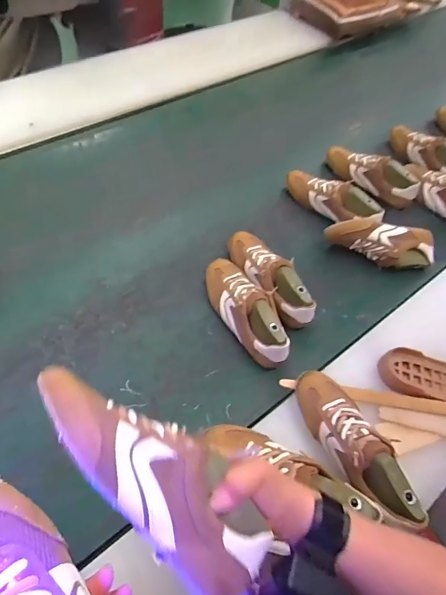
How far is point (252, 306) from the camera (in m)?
0.739
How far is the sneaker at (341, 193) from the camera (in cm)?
97.5
